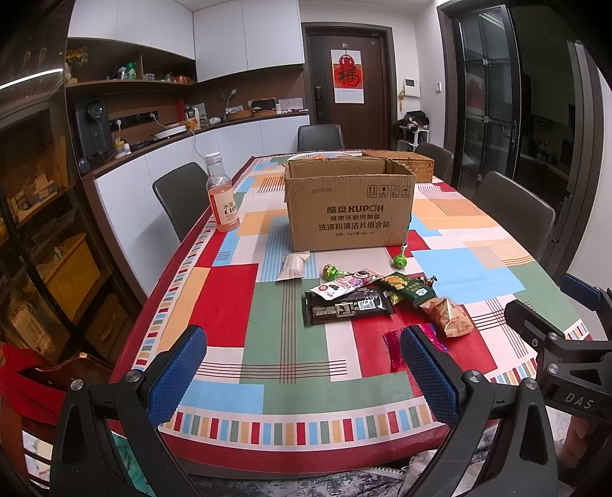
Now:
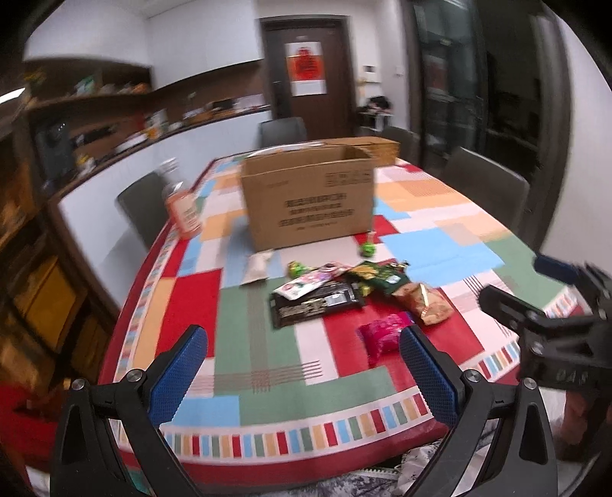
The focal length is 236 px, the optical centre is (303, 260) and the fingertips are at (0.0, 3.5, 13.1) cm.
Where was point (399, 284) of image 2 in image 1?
[426, 297]
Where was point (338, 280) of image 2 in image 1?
[370, 287]
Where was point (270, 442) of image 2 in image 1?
[289, 431]
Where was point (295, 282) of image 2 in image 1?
[329, 284]
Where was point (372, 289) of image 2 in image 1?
[401, 299]
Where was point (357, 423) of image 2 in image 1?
[374, 422]
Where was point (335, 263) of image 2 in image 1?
[368, 271]
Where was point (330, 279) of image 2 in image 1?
[362, 285]
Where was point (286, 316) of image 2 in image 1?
[318, 315]
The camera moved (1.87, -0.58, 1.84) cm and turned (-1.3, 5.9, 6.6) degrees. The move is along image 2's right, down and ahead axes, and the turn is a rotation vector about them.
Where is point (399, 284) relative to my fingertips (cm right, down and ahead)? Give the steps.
Same point in image 1: (426, 297)
Lens distortion: too large to triangulate
Depth by eye ≈ 30.1 cm
Right of the camera ≈ 13.1 cm
Down from the camera ≈ 3.3 cm
Offset = (right, down, depth) − fingertips = (13.1, 3.3, 30.1) − (0.0, 3.5, 13.1) = (13.1, -0.2, 17.0) cm
Between the fingers? no
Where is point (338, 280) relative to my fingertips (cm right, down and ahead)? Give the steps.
Same point in image 1: (370, 287)
Lens distortion: small
With the camera's turn undone = (370, 287) rotated by (1.3, -5.9, -6.6) degrees = (347, 275)
Disparity in x = 347 − 338 = 9 px, too small to triangulate
Depth by eye ≈ 34.4 cm
Right of the camera = (x − centre x) × depth / focal length = (338 − 303) × 34.4 / 236 = 5.1 cm
Down from the camera = (y − centre y) × depth / focal length = (280 − 260) × 34.4 / 236 = 2.9 cm
Offset = (right, down, depth) − fingertips = (5.1, 2.9, 34.4) − (0.0, 3.5, 13.1) = (5.1, -0.6, 21.3) cm
Between the fingers? no
